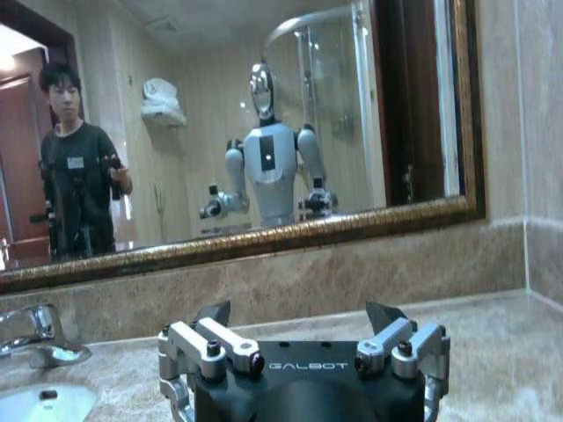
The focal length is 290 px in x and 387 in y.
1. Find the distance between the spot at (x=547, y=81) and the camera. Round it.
21 inches
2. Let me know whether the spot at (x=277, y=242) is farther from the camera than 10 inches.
yep
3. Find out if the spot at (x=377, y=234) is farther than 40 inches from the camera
nope
